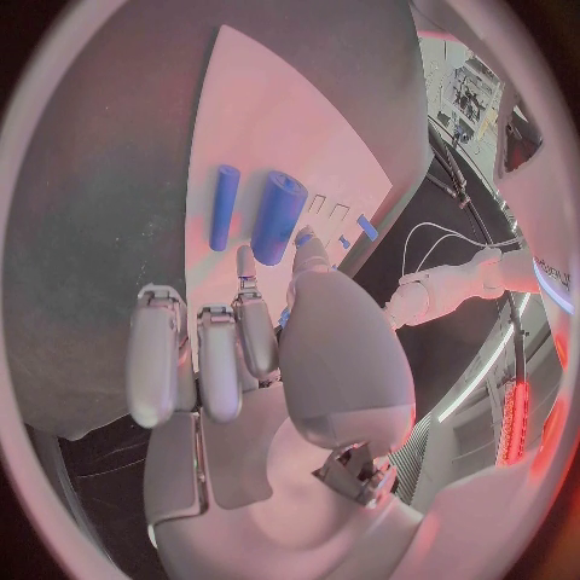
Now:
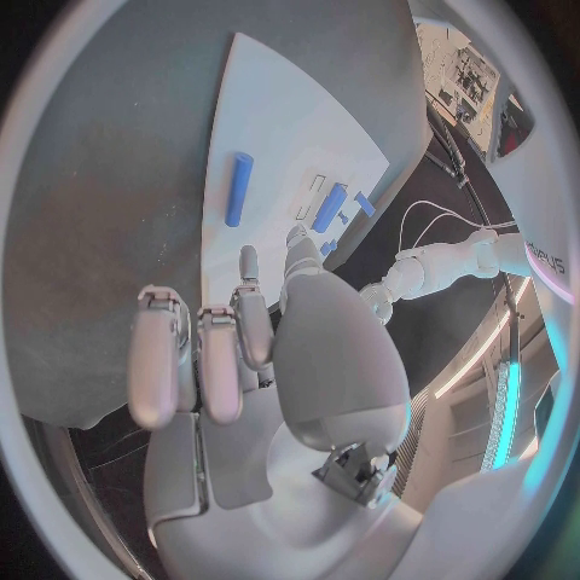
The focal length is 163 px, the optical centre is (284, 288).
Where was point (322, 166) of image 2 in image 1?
[321, 185]
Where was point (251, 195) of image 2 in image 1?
[241, 215]
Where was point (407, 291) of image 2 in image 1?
[411, 317]
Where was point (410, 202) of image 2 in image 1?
[413, 224]
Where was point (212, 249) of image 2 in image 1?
[197, 274]
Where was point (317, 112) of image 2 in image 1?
[315, 123]
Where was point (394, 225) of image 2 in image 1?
[396, 249]
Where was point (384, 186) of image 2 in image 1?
[386, 209]
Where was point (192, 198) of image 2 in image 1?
[172, 216]
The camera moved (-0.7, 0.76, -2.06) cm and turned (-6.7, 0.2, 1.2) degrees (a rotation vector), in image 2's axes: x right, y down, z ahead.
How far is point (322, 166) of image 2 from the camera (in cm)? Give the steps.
Match in image 1: (321, 185)
Lens distortion: too large to triangulate
Depth by eye ≈ 17.0 cm
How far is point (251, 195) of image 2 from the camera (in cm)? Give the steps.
Match in image 1: (241, 215)
Lens distortion: too large to triangulate
Depth by eye ≈ 14.0 cm
